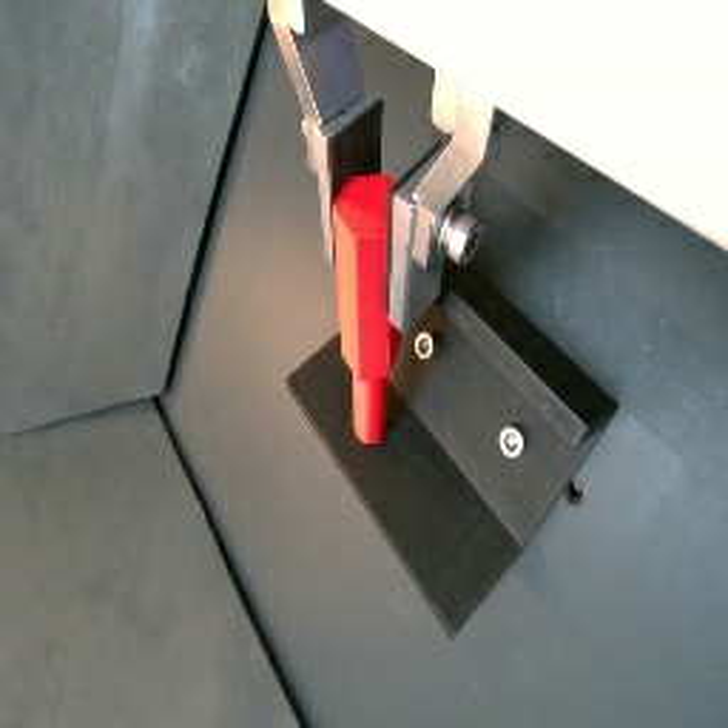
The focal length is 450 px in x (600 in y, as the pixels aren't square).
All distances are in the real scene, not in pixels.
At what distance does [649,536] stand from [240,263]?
264mm

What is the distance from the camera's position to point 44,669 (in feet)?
1.022

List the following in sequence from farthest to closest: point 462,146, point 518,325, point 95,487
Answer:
point 95,487 > point 518,325 > point 462,146

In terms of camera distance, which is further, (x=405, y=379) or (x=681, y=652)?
(x=405, y=379)

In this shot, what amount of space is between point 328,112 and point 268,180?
0.177 metres

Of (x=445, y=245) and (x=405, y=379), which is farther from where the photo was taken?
(x=405, y=379)

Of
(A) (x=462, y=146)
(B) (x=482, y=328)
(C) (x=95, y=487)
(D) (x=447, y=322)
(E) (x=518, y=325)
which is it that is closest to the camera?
(A) (x=462, y=146)

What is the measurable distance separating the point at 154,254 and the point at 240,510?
159 mm

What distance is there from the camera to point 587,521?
0.173 metres

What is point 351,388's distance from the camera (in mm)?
223

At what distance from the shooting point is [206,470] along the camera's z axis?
352 mm

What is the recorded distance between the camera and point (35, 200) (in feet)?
1.074

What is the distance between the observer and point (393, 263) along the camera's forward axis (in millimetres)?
129

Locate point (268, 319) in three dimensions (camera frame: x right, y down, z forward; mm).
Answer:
(-58, -22, 296)

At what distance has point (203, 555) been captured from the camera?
1.086 ft

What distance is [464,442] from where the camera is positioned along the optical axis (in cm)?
19.8

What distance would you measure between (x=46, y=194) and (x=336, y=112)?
0.302 metres

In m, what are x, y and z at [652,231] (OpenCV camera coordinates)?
(0.105, -0.035, 0.156)

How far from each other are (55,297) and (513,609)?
37.0 cm

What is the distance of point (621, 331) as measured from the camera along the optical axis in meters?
0.163

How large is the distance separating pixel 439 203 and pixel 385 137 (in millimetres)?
136

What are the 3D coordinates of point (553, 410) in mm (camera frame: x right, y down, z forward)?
(60, 11, 134)
